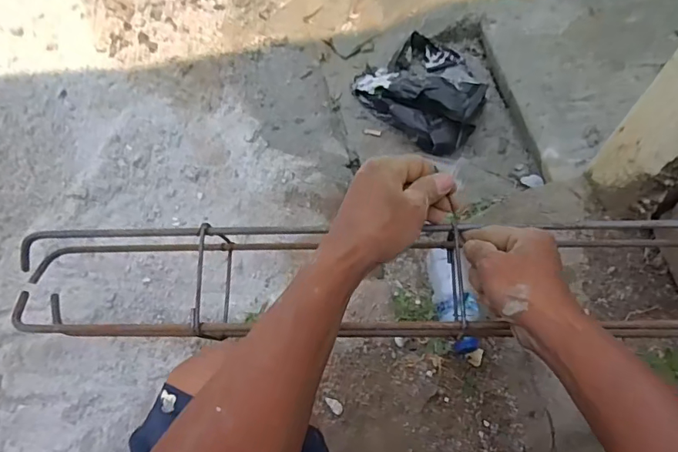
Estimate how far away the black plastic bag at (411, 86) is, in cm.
82.6
